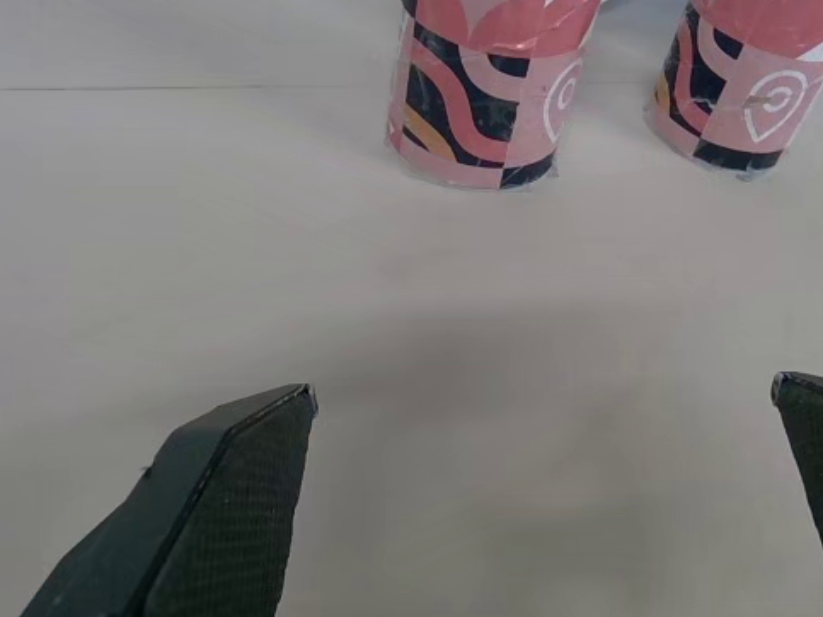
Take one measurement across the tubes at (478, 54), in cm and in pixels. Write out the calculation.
Real span ≈ 6.0 cm
Edge pixels: (399, 47), (579, 65)
Span in the image = √((579 - 399)² + (65 - 47)²) = 181 px
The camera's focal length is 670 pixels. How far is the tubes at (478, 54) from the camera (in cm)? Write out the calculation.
Depth = focal length × real span / span in the image = 670 × 6.0 / 181 = 22.2 cm
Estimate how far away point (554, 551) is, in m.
0.146
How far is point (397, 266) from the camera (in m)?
0.207
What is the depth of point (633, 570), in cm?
14.4
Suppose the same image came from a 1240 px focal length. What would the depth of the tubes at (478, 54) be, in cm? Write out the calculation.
Depth = focal length × real span / span in the image = 1240 × 6.0 / 181 = 41.1 cm
